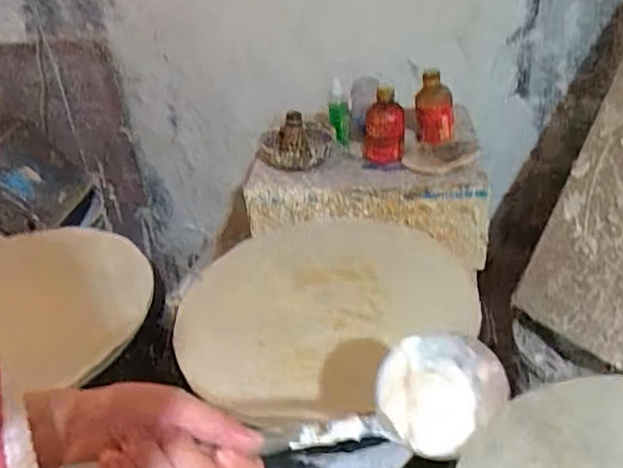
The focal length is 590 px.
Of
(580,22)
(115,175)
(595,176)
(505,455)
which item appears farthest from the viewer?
(115,175)

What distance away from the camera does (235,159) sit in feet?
6.08

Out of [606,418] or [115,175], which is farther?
[115,175]

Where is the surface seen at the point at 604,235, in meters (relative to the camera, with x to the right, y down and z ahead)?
(0.592, 0.003, 1.192)

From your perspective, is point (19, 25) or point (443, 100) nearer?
point (443, 100)

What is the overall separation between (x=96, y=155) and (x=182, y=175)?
264mm

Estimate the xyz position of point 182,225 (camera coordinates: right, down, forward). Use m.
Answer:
(-0.425, -0.026, 1.944)

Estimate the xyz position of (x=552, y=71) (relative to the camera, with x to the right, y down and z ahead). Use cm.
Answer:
(60.7, -40.9, 148.6)

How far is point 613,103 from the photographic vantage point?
3.873 feet

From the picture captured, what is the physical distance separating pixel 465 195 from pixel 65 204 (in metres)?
1.02

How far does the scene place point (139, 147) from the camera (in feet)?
5.91

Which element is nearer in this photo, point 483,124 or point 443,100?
point 443,100

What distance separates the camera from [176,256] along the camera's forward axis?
78.09 inches

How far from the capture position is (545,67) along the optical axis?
1.49m

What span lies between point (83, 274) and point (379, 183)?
0.53m

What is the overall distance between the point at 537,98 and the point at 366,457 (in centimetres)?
113.0

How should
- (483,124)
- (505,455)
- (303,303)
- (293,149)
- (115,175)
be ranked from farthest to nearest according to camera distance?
1. (115,175)
2. (483,124)
3. (293,149)
4. (303,303)
5. (505,455)

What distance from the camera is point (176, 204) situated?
1.93m

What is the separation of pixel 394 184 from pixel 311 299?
1.136ft

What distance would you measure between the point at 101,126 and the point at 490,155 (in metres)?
1.14

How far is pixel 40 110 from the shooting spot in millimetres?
1719

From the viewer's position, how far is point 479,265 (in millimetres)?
1075

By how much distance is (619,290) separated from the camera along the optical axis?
116.1 cm
